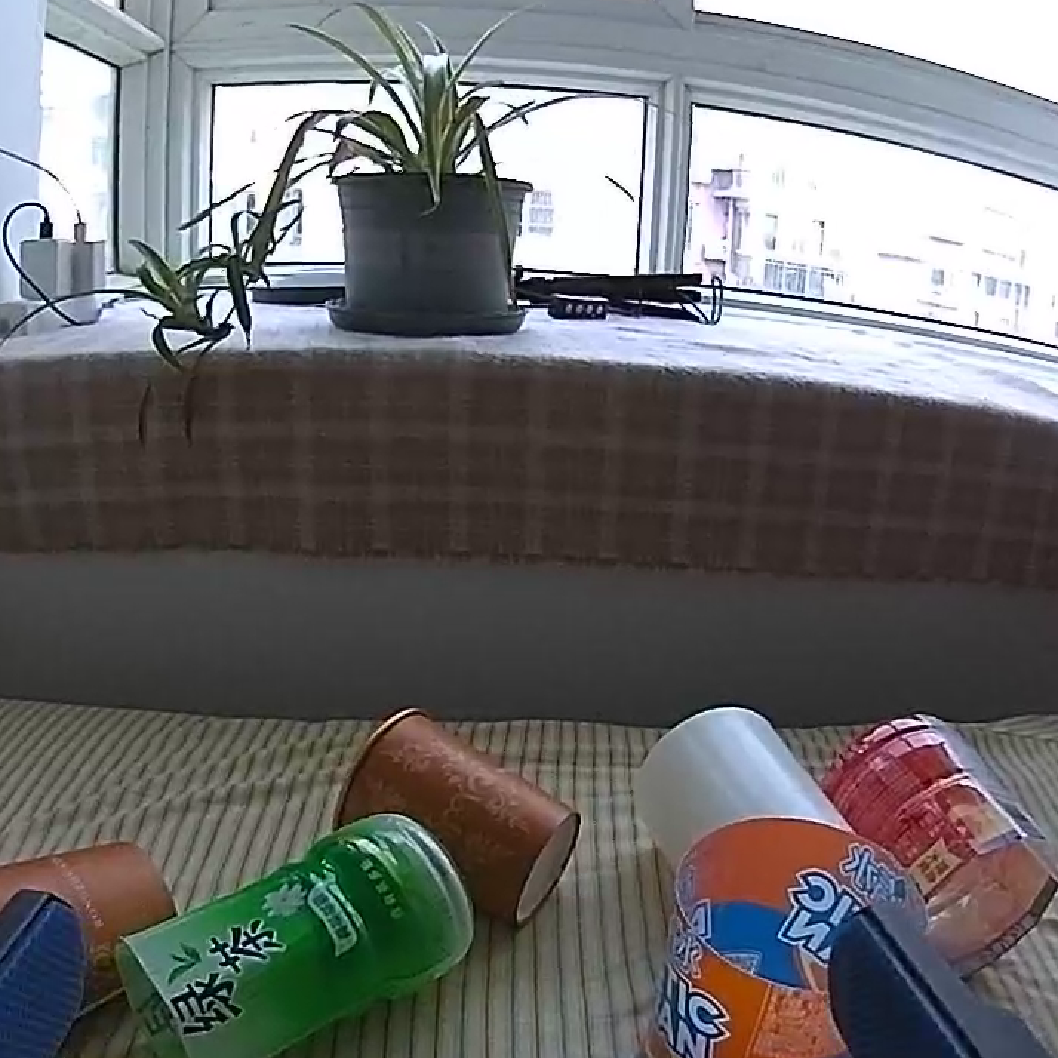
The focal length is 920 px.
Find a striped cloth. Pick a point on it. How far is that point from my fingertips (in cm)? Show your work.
Where the fingertips would meet: pixel (448, 890), depth ≈ 13.1 cm
Striped cloth: pixel (630, 443), depth ≈ 55.2 cm
Forward = object depth - fingertip depth = 55.2 - 13.1 = 42.1 cm
Right of the fingertips ≈ 11.3 cm
Down from the fingertips ≈ -16.4 cm
Straight-line distance = √(forward² + right² + down²) = √(42.1² + 11.3² + (-16.4)²) = 46.6 cm
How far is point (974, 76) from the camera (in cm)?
106.7
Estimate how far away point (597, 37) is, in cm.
104.1
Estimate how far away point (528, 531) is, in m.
0.575
